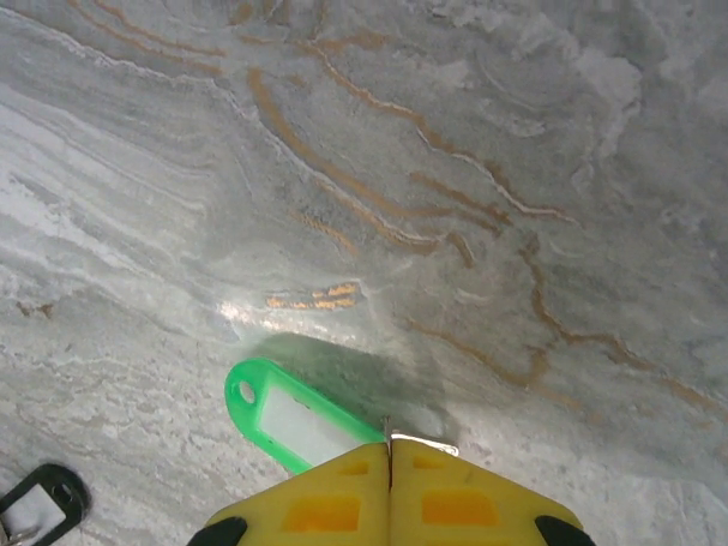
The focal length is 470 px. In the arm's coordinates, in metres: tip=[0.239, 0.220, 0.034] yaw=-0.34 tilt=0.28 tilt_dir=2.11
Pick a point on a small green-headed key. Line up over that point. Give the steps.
Small green-headed key: pixel (294, 415)
Spot straight below the gripper: (408, 413)
Error right in the picture ≈ -0.024 m
Error up in the picture ≈ 0.003 m
Picture right, in the arm's axes = (cos(yaw), sin(yaw)) = (cos(-0.34), sin(-0.34)) = (0.943, -0.333)
Picture up, in the arm's axes = (-sin(yaw), cos(yaw)) = (0.333, 0.943)
Move = error right × picture right + error up × picture up = -0.024 × (0.943, -0.333) + 0.003 × (0.333, 0.943) = (-0.022, 0.011) m
New position = tip + move = (0.239, 0.220) + (-0.022, 0.011) = (0.217, 0.231) m
Length of the move = √((-0.022)² + 0.011²) = 0.025 m
Lined up before the move (within 0.02 m)? 0.025 ≥ 0.02, so no
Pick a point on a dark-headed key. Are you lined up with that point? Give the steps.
Dark-headed key: pixel (30, 510)
Spot straight below the gripper: (408, 413)
Error right in the picture ≈ -0.123 m
Error up in the picture ≈ -0.047 m
Picture right, in the arm's axes = (cos(yaw), sin(yaw)) = (cos(-0.34), sin(-0.34)) = (0.943, -0.333)
Picture up, in the arm's axes = (-sin(yaw), cos(yaw)) = (0.333, 0.943)
Move = error right × picture right + error up × picture up = -0.123 × (0.943, -0.333) + (-0.047) × (0.333, 0.943) = (-0.132, -0.003) m
New position = tip + move = (0.239, 0.220) + (-0.132, -0.003) = (0.107, 0.217) m
Length of the move = √((-0.132)² + (-0.003)²) = 0.132 m
Lined up (within 0.02 m)? 0.132 ≥ 0.02, so no
